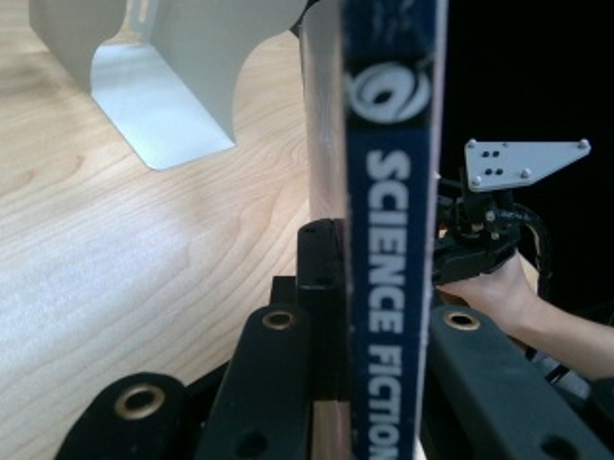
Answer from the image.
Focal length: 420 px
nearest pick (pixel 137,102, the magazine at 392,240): magazine at 392,240
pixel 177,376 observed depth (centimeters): 24
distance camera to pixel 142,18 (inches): 14
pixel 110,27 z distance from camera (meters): 0.24
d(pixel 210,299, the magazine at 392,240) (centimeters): 24
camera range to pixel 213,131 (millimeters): 363
